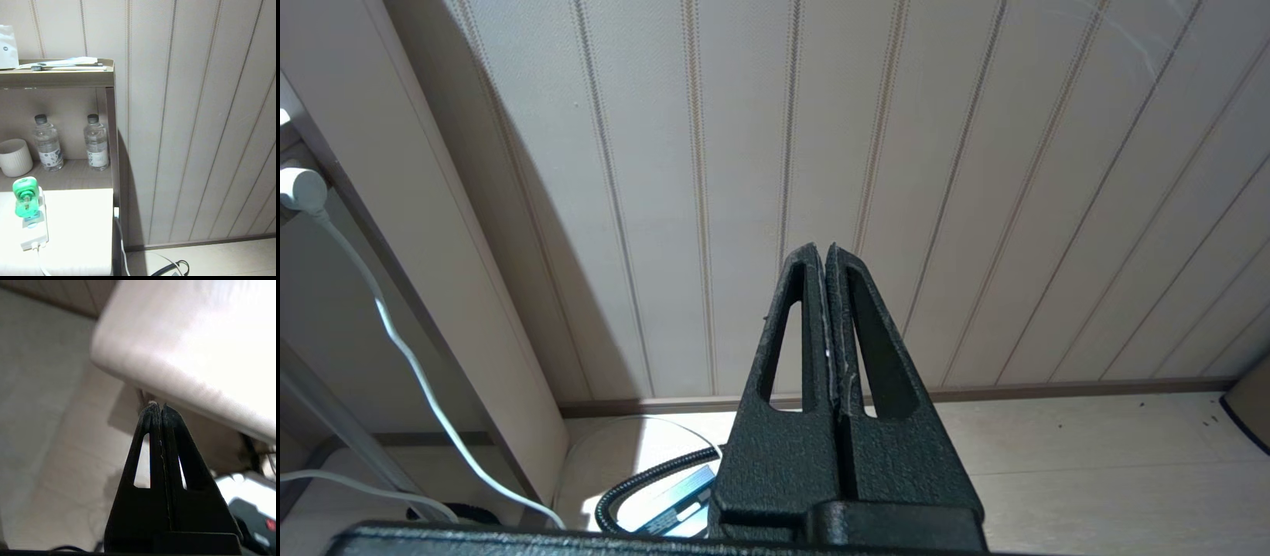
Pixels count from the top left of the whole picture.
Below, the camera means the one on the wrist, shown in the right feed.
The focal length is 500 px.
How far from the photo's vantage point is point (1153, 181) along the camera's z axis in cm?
81.0

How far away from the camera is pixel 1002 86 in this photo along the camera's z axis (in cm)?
69.2

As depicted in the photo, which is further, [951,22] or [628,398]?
[628,398]

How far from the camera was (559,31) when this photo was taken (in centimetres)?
62.4

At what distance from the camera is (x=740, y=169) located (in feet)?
2.521

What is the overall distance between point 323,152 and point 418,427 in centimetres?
80.8

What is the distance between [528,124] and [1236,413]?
5.429ft

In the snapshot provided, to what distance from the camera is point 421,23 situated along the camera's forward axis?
1.994 feet

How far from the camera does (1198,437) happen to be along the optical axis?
1160mm

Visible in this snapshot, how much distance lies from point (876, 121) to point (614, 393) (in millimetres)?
823

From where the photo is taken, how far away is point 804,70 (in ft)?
2.199

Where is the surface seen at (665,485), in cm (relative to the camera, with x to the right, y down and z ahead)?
(-23.0, 42.0, 100.2)

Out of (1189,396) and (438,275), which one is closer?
(438,275)

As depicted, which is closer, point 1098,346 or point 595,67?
point 595,67

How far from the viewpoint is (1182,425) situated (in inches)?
46.31

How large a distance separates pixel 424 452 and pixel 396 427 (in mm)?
80

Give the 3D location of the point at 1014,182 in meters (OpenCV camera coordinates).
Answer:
(0.378, -0.154, 0.802)

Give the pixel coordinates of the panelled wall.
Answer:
(898, 155)
